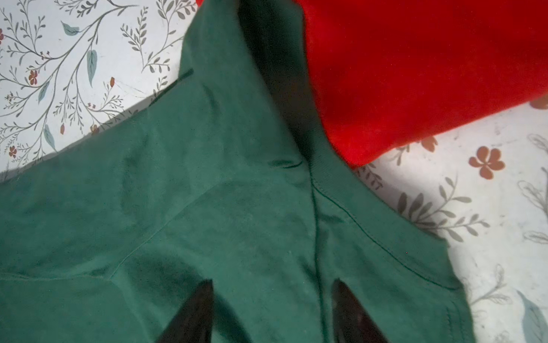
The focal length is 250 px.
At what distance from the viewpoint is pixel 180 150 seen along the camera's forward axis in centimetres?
18.5

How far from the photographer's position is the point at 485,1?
0.351 feet

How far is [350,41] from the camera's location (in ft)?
0.412

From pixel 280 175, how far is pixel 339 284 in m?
0.076

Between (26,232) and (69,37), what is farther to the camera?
(26,232)

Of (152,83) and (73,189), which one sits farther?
(73,189)

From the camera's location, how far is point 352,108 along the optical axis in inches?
5.25

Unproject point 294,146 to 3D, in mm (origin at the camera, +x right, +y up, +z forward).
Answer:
(11, 13, 136)

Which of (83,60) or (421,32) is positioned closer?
(421,32)

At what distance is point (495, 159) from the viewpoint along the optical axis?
0.144m

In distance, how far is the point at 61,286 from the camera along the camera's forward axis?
0.282 metres

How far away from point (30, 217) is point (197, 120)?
0.823ft

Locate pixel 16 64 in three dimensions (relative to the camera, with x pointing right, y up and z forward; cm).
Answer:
(-29.0, 11.3, 27.4)

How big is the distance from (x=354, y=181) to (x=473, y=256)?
3.33 inches

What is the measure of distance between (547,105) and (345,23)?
0.117 meters

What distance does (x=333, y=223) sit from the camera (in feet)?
0.565

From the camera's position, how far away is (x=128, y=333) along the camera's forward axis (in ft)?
0.838
